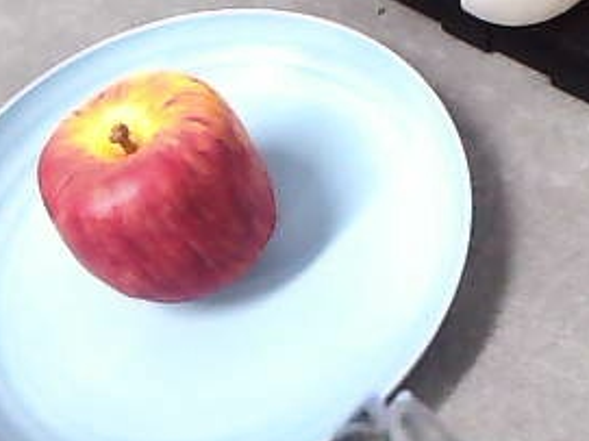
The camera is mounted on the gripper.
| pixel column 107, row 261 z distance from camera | 31.3 cm |
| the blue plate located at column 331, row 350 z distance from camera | 32.6 cm |
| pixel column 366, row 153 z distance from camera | 36.6 cm |
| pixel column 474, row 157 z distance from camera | 36.2 cm |
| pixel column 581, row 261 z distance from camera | 32.8 cm |
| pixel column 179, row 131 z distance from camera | 30.6 cm |
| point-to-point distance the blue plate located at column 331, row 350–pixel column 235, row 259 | 4.4 cm |
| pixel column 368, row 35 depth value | 40.9 cm |
